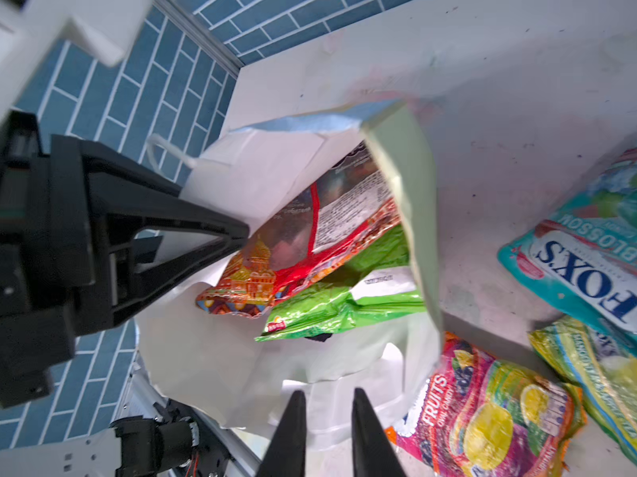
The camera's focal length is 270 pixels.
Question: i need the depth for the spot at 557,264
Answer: 23.2 cm.

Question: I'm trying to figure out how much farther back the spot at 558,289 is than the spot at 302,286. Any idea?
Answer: 3.8 cm.

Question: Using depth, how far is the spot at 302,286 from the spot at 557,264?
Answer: 22.5 cm.

